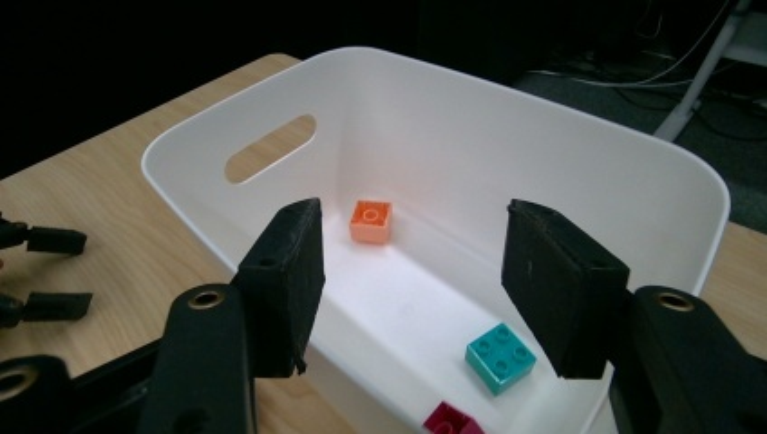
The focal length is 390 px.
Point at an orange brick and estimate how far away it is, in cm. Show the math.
Pixel: (373, 221)
Opposite edges: (369, 201), (369, 243)
Size in pixels = 243 - 201 = 42 px
Physical size: about 3.7 cm
Distance from the camera = focal length * physical size / size in pixels = 390 * 3.7 / 42 = 34.4 cm
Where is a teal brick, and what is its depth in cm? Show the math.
Pixel: (500, 357)
Opposite edges: (483, 335), (518, 381)
Size in pixels = sqrt((518 - 483)^2 + (381 - 335)^2) = 58 px
Physical size: about 3.5 cm
Distance from the camera = focal length * physical size / size in pixels = 390 * 3.5 / 58 = 23.5 cm
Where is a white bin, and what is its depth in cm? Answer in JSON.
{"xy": [632, 170], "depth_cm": 20.6}
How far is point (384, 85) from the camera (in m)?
0.30
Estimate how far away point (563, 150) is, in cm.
22.8
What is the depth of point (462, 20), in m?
1.34
